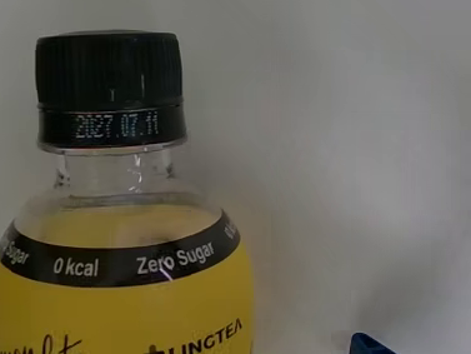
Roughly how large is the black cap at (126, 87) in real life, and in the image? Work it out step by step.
Physical size ≈ 2.9 cm
Edge pixels: (38, 92), (181, 85)
Apparent size = √((181 − 38)² + (92 − 85)²) = 143 px
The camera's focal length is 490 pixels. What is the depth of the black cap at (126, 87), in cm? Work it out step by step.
Depth = focal length × physical size ÷ apparent size = 490 × 2.9 ÷ 143 = 9.9 cm
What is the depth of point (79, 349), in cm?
9.0
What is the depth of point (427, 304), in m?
0.135
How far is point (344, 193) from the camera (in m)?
0.131
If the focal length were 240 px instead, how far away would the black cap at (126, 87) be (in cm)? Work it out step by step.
Depth = focal length × physical size ÷ apparent size = 240 × 2.9 ÷ 143 = 4.9 cm
